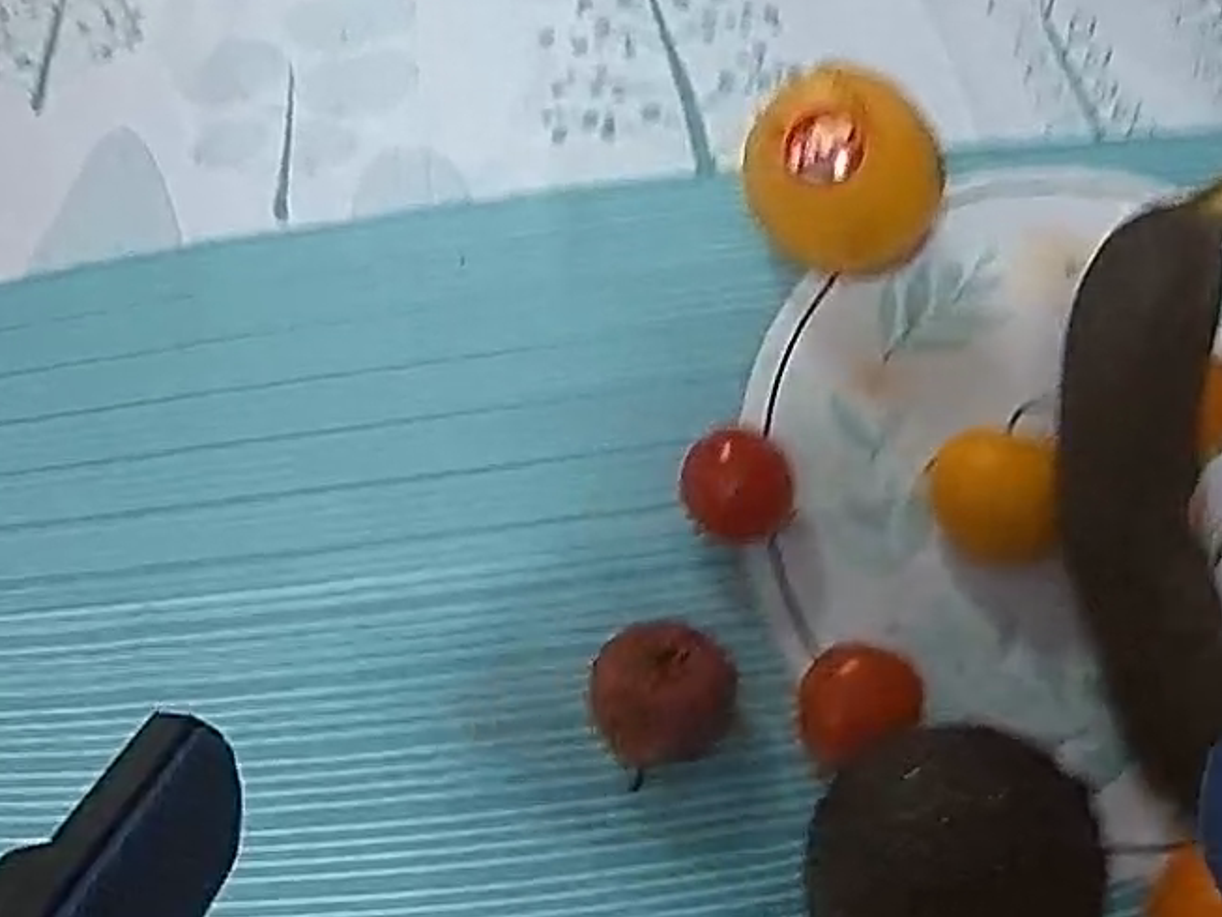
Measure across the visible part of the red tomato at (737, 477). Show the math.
True size ≈ 2.6 cm
Edge pixels: (737, 427), (737, 541)
Size in the image = 541 - 427 = 114 px
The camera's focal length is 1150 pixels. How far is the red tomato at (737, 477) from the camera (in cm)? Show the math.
Distance = focal length * true size / size in the image = 1150 * 2.6 / 114 = 26.2 cm
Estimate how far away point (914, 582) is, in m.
0.276
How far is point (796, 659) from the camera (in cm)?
26.6
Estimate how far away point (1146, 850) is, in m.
0.242
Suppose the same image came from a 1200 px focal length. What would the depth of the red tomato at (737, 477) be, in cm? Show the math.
Distance = focal length * true size / size in the image = 1200 * 2.6 / 114 = 27.4 cm
